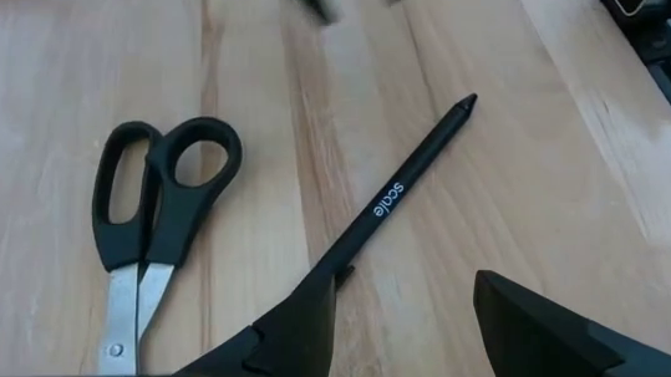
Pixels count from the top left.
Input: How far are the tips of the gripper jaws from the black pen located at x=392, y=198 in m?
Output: 0.072 meters
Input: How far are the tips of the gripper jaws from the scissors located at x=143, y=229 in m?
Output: 0.126 meters
